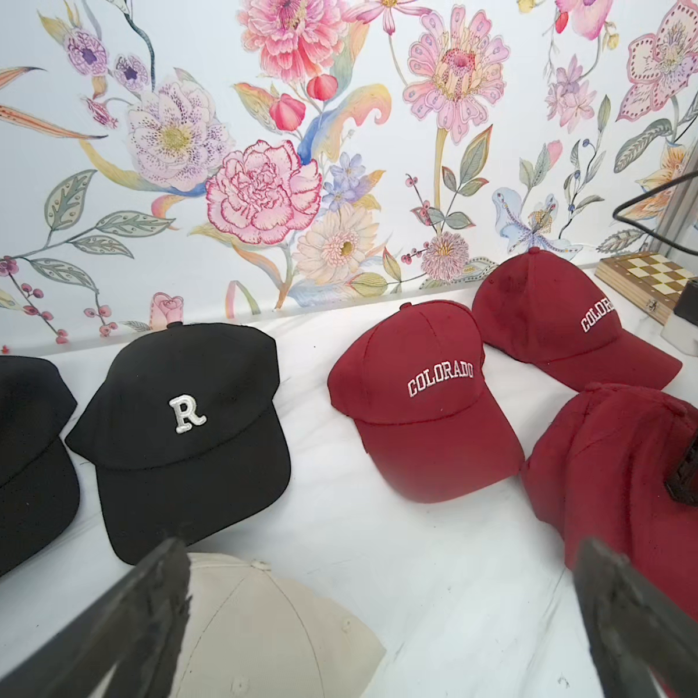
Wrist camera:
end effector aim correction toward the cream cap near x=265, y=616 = Left 68 mm; down 146 mm.
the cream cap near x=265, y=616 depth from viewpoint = 225 mm.
